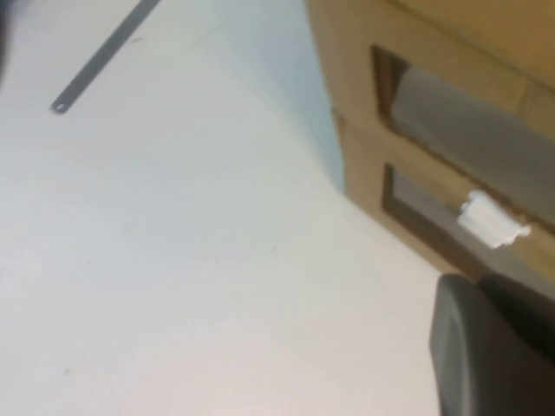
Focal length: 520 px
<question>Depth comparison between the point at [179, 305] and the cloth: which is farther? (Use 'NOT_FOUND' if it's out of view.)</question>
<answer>NOT_FOUND</answer>
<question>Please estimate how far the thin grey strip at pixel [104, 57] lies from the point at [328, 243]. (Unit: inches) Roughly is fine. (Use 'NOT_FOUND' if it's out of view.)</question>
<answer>16in.</answer>
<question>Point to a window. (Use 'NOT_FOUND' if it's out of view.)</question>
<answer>NOT_FOUND</answer>
